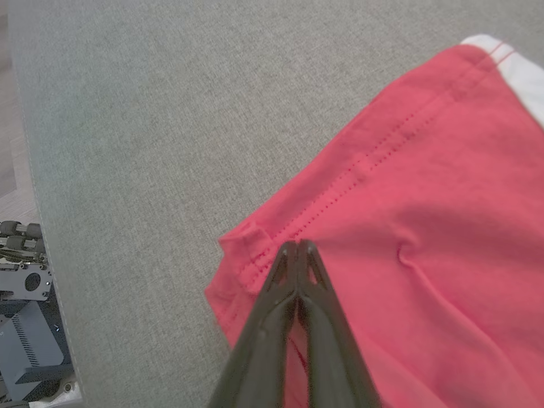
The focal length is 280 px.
Give me the direct distance from the surface at 324,27 to the surface at 71,252. (in cm)
Around 21.9 centimeters, point to point.
checking depth order, the surface at 449,94 or the surface at 121,50 nearer the camera?
Going with the surface at 449,94.
Checking: how far is the surface at 86,386 from the surface at 121,50 in cm?
Best guess: 23.1 centimeters.
Say the depth of the surface at 233,203. (in cm)
That's 15.6 centimeters.
Which of these two is further from the camera: the surface at 86,386, the surface at 71,252?
The surface at 71,252, it's more distant.
